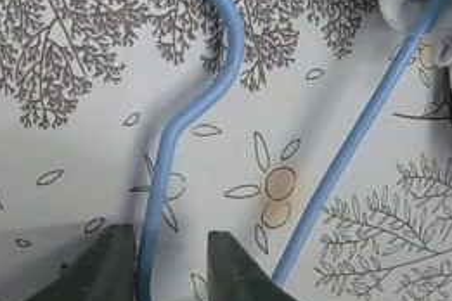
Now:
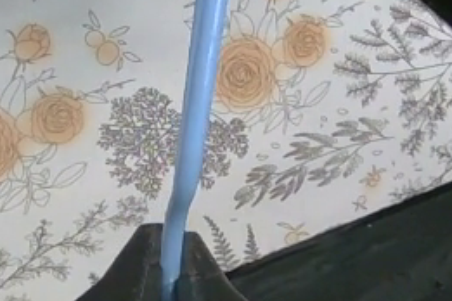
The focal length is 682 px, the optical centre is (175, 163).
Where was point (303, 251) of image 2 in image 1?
out of view
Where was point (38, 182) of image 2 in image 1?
out of view
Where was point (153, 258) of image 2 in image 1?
on the gripper
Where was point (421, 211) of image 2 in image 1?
out of view
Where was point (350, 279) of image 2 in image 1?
out of view
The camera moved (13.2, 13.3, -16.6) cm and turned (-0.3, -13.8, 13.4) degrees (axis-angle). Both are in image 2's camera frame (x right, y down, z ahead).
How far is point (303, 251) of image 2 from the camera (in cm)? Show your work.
Match in image 1: out of view, so can't triangulate
Depth by eye: about 41.1 cm
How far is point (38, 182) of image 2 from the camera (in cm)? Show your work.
Match in image 1: out of view, so can't triangulate
Depth by eye: about 35.1 cm
